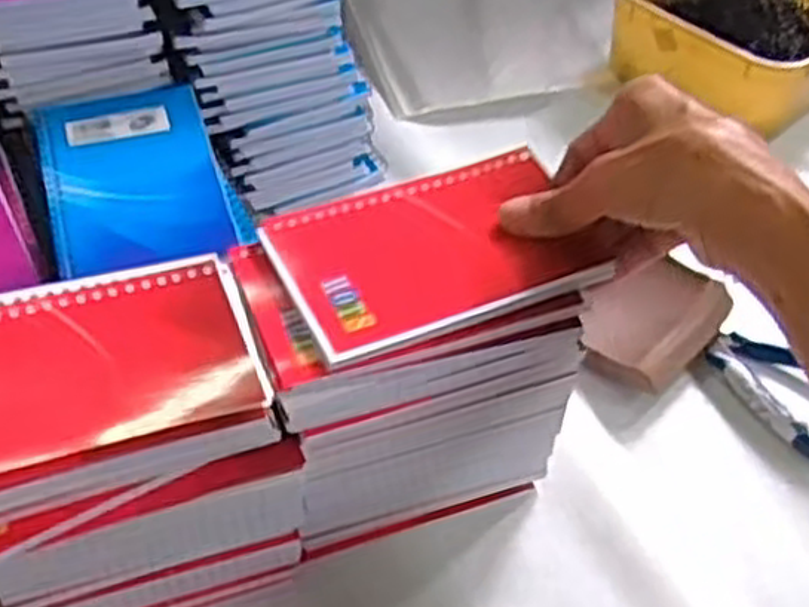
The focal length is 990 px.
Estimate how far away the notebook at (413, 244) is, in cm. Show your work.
Opposite edges: (309, 331), (608, 237)
Real size ≈ 13.5 cm
Size in the image = sqrt((608 - 309)^2 + (331 - 237)^2) = 313 px
Distance from the camera = focal length * real size / size in the image = 990 * 13.5 / 313 = 42.7 cm
